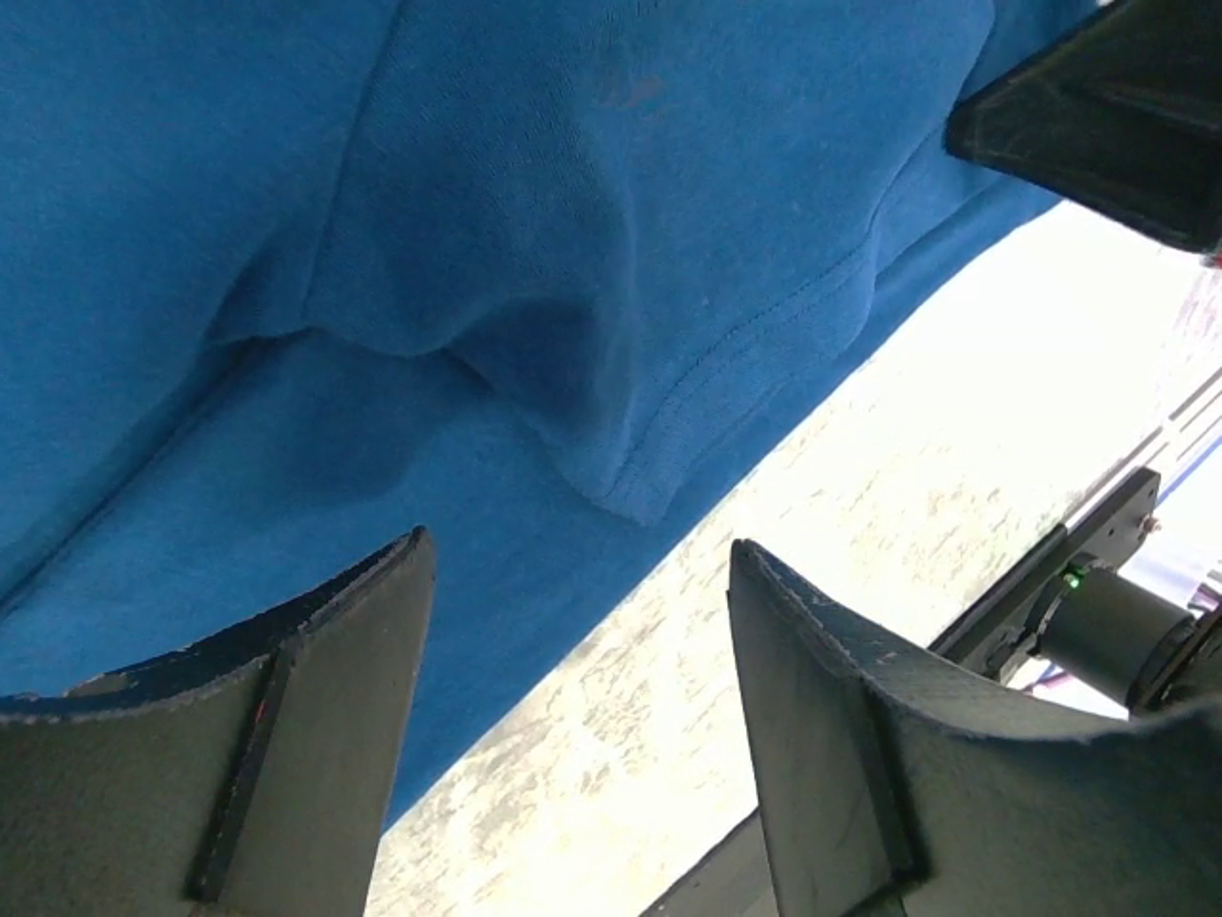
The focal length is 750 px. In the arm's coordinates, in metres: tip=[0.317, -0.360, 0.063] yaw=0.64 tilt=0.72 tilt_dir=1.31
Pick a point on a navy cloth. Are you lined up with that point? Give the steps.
Navy cloth: pixel (499, 276)
Going straight down, the gripper lands at: (486, 472)
Gap right in the picture ≈ -0.003 m
Gap up in the picture ≈ 0.051 m
Picture right, in the arm's axes = (cos(yaw), sin(yaw)) = (cos(0.64), sin(0.64)) = (0.802, 0.597)
Picture up, in the arm's axes = (-sin(yaw), cos(yaw)) = (-0.597, 0.802)
Move = gap right × picture right + gap up × picture up = -0.003 × (0.802, 0.597) + 0.051 × (-0.597, 0.802) = (-0.033, 0.039) m
Goal = tip + move = (0.317, -0.360) + (-0.033, 0.039) = (0.284, -0.321) m
Length of the move = √((-0.033)² + 0.039²) = 0.051 m
Lined up (within 0.02 m)? 0.051 ≥ 0.02, so no
